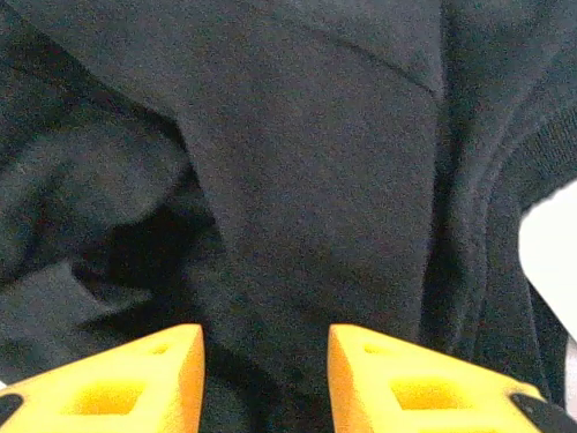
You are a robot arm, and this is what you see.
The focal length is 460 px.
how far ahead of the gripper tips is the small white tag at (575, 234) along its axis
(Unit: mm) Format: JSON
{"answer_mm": 47}
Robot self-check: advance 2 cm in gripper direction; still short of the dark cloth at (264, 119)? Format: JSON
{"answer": true}
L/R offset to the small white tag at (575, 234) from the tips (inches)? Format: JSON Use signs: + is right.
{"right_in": 3.8}
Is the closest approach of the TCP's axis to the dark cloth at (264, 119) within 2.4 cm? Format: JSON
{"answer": false}
